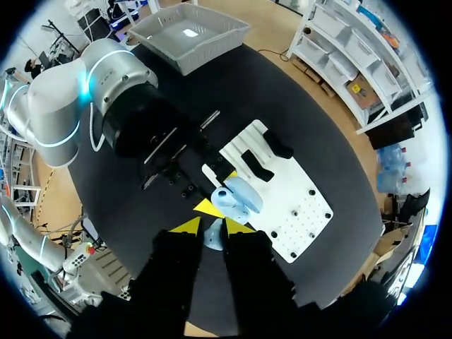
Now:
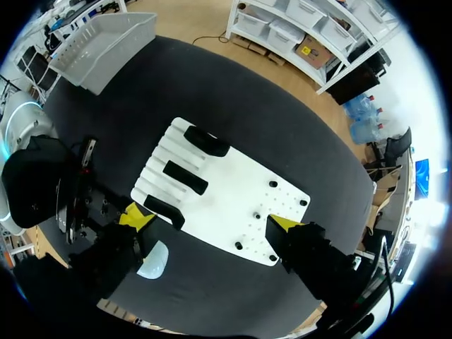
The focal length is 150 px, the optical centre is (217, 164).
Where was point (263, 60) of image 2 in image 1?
[315, 87]
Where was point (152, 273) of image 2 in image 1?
[240, 221]
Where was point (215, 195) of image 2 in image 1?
[271, 187]
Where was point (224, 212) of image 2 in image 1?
[272, 202]
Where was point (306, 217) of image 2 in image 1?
[326, 228]
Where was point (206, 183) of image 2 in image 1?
[273, 174]
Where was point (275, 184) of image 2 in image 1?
[313, 193]
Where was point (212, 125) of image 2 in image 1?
[279, 133]
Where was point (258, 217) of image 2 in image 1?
[295, 214]
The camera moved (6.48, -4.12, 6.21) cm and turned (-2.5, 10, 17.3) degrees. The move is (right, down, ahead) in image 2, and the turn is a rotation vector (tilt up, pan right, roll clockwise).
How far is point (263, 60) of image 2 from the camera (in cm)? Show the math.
In image 1: (315, 87)
Lens distortion: too large to triangulate
Depth ~ 117.0 cm
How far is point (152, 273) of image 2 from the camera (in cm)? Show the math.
In image 1: (240, 221)
Lens distortion: too large to triangulate
Depth ~ 8.8 cm
